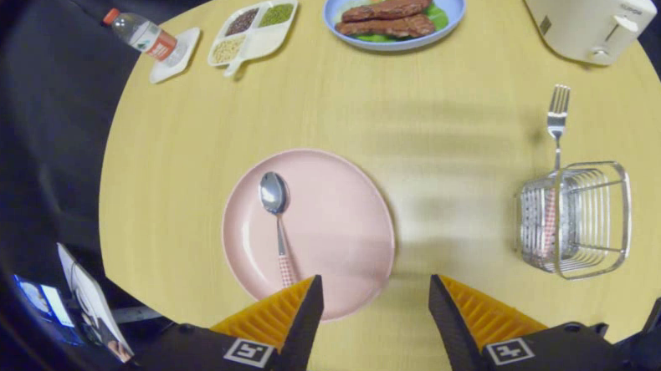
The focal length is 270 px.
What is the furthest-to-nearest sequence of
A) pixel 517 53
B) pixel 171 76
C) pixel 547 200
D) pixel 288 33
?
pixel 171 76 → pixel 288 33 → pixel 517 53 → pixel 547 200

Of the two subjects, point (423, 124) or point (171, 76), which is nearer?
point (423, 124)

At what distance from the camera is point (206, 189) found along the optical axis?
1.204 feet

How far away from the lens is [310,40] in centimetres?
35.5

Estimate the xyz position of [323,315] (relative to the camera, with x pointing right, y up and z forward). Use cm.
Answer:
(-1.5, -16.8, 27.3)

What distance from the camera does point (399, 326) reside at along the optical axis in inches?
10.23

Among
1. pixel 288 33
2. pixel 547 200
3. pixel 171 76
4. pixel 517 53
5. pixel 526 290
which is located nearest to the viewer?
pixel 547 200

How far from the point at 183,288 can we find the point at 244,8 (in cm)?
58.5

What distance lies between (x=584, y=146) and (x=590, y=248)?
14.4 centimetres

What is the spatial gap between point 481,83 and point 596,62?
196 millimetres

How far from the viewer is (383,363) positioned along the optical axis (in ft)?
0.842

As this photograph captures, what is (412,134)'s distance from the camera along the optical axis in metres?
0.288

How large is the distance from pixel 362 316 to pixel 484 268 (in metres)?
0.149

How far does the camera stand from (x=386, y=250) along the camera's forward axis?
26.3 centimetres

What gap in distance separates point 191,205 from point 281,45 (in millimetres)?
315

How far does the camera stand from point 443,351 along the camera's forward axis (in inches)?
9.34

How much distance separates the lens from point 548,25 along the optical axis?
0.200m

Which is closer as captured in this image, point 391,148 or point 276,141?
point 391,148

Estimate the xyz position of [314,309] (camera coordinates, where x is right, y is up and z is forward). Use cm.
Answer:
(-1.1, -7.4, 12.7)

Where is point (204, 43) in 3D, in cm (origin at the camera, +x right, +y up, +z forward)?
(-28.1, 32.1, 43.9)

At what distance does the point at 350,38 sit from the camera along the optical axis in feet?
0.972

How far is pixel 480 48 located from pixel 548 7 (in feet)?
0.431

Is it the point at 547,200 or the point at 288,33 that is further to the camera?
the point at 288,33
